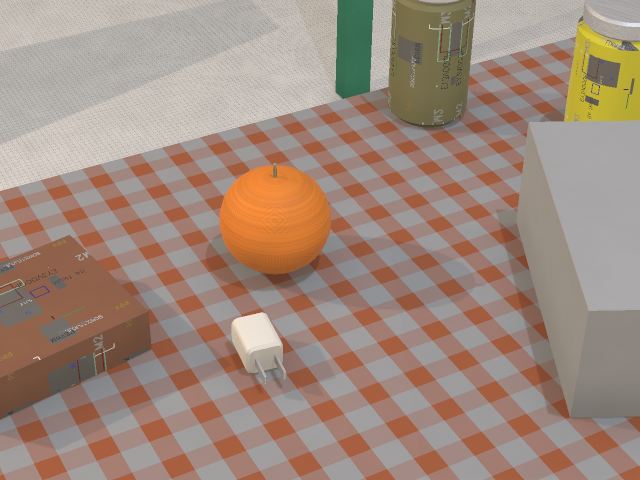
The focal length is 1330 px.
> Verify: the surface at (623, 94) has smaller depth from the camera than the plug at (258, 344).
No
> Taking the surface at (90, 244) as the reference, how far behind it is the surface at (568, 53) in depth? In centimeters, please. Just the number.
23.4
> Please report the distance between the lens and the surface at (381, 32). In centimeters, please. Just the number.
266.1
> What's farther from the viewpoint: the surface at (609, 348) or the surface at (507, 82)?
surface at (507, 82)
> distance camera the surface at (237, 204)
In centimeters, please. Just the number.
88.9
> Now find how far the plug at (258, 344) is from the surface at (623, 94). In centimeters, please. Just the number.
35.0
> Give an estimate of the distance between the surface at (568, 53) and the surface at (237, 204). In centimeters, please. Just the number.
42.8
